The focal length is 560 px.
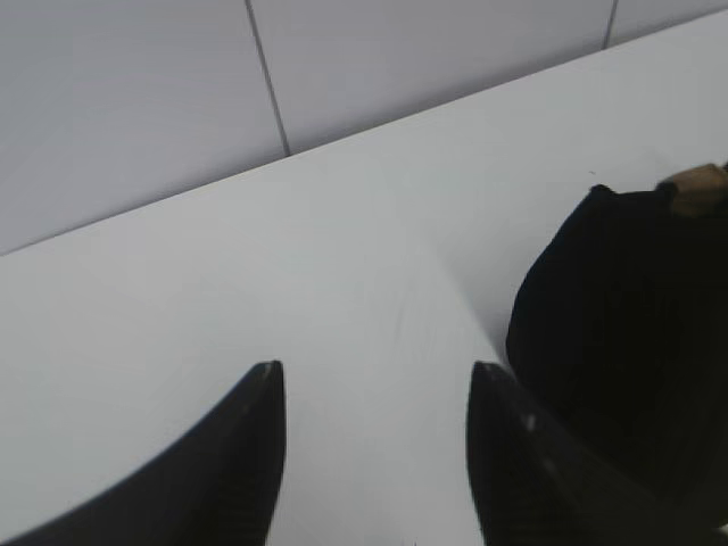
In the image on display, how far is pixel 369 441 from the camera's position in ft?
1.30

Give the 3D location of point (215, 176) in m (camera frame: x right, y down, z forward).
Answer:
(-0.161, -0.084, 0.609)

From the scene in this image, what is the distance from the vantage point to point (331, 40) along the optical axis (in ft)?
1.82

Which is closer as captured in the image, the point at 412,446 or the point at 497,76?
the point at 412,446

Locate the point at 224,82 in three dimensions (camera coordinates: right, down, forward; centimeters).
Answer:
(-13.4, -16.5, 53.9)

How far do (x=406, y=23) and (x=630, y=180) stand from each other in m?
0.27

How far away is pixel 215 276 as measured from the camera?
516 mm

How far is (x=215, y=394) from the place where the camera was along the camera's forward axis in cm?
43.8

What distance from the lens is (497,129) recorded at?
60.5 centimetres

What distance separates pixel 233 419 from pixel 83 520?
0.095 feet

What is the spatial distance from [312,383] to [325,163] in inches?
10.33

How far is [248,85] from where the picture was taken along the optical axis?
0.55 meters

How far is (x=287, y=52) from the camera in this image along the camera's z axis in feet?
1.79

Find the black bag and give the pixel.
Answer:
(627, 330)

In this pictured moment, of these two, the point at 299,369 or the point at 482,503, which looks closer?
the point at 482,503

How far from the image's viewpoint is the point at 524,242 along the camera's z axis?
1.631ft

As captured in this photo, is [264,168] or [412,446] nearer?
[412,446]

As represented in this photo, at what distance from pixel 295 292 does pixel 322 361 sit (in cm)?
7.6
